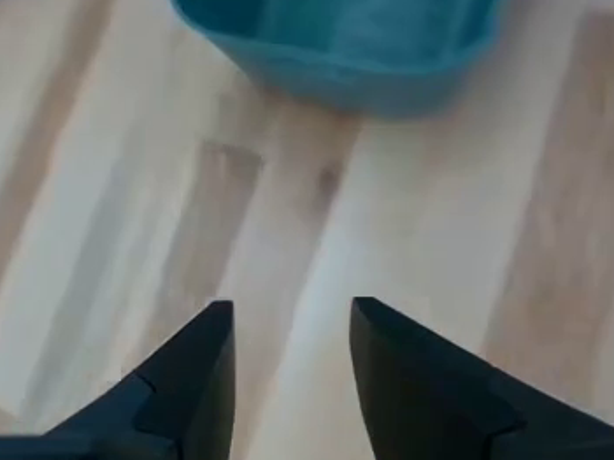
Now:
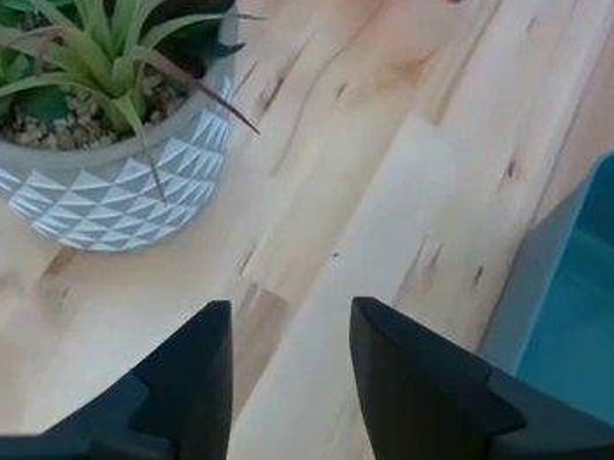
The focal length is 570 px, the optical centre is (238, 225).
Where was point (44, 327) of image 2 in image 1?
out of view
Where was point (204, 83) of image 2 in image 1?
out of view
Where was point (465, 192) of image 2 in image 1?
out of view
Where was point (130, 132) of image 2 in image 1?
out of view
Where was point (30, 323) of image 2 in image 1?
out of view
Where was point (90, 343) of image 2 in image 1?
out of view
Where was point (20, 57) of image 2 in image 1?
out of view
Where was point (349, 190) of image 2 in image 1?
out of view
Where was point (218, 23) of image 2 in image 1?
out of view
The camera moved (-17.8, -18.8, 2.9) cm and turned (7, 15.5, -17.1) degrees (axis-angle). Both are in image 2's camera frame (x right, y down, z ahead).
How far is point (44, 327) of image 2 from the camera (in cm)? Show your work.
In image 1: out of view, so can't triangulate
Estimated depth: about 31.0 cm
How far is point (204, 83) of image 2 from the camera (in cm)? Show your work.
In image 1: out of view, so can't triangulate
Estimated depth: about 22.1 cm
